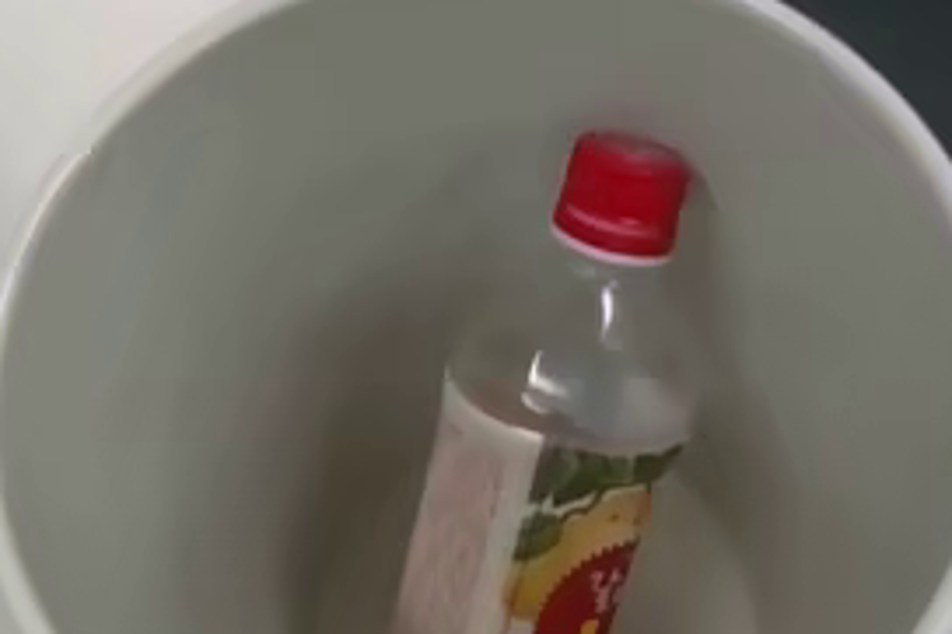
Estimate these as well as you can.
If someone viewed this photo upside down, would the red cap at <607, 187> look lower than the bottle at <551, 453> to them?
yes
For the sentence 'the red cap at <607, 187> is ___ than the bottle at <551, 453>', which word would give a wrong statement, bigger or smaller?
bigger
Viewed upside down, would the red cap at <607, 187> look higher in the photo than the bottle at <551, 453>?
no
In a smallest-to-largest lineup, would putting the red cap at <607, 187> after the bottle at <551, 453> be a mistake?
yes
